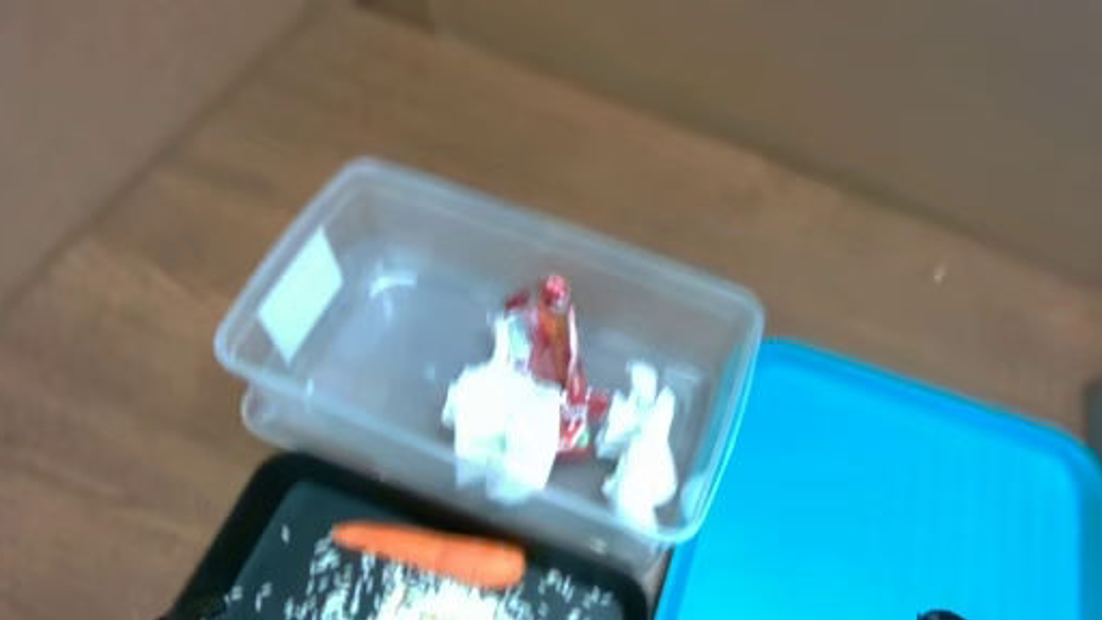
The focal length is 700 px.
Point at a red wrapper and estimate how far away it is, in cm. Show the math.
Location: (541, 311)
Edges: (526, 289), (586, 450)
Apparent span = √((586 - 526)² + (450 - 289)²) = 172 px
Real span ≈ 12.6 cm
Distance = focal length · real span / apparent span = 700 · 12.6 / 172 = 51.3 cm
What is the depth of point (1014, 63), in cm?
53.2
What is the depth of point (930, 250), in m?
0.657
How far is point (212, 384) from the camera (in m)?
0.523
